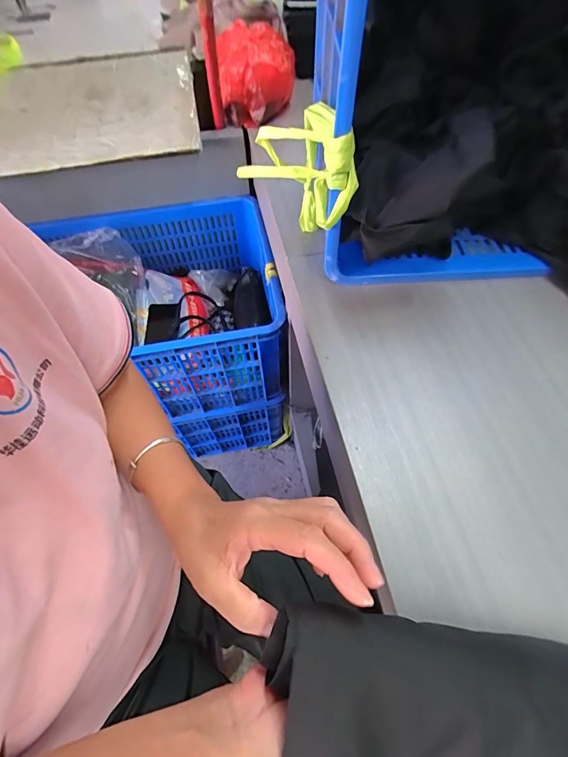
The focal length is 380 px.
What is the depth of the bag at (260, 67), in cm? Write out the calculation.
Edge pixels: (255, 21), (255, 128)
Physical size ≈ 22.7 cm
Apparent size = 128 - 21 = 107 px
Distance = focal length * physical size / apparent size = 380 * 22.7 / 107 = 80.6 cm
